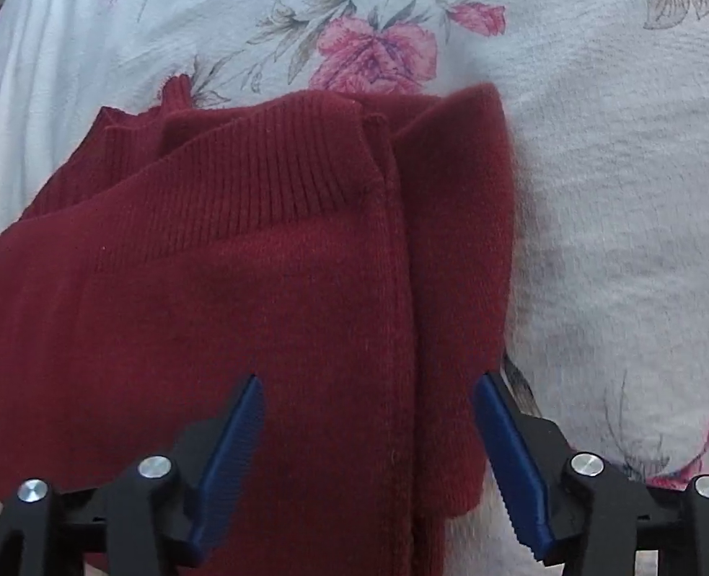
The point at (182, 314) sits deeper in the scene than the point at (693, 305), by 9.2 centimetres.
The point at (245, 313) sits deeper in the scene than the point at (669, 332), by 7.1 centimetres.
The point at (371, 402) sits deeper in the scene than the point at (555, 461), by 8.5 centimetres.
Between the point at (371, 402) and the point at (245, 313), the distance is 7.6 centimetres.
